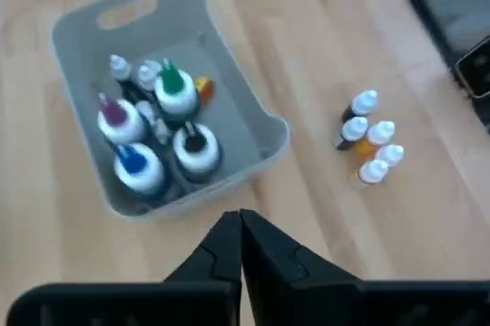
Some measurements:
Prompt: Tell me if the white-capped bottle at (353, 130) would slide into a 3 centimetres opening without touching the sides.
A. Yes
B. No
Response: A

